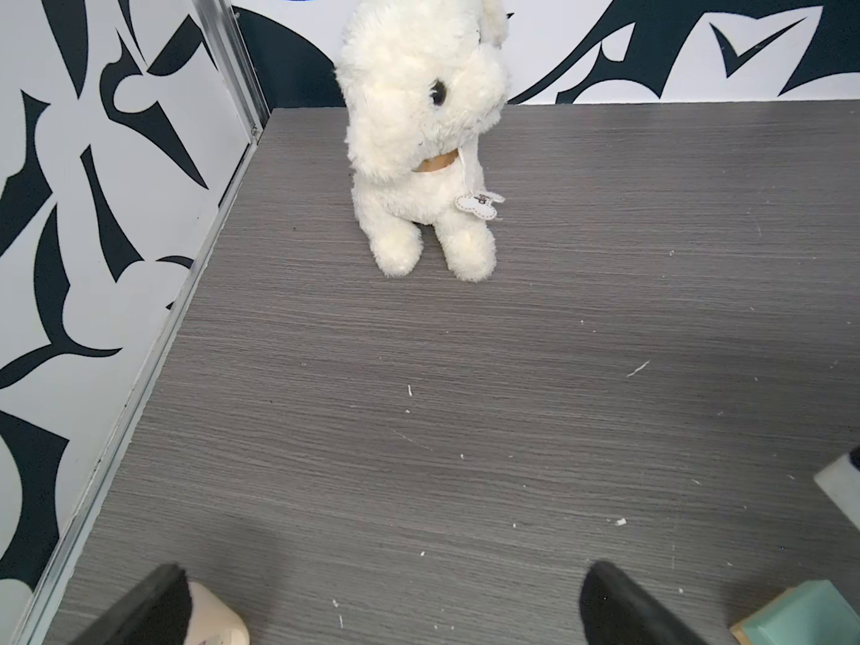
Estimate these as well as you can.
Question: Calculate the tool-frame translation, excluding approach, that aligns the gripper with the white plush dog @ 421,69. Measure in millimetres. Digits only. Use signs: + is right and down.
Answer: 27, -119

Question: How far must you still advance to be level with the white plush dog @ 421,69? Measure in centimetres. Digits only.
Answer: 23.2

